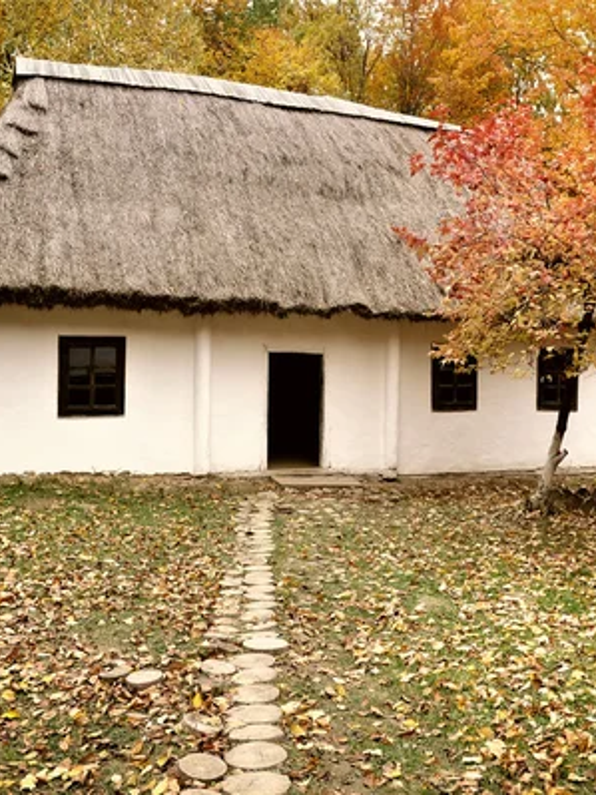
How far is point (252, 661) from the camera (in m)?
5.488
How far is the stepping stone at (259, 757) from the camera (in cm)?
422.5
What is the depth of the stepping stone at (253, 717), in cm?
469.5
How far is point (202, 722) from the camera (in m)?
4.549
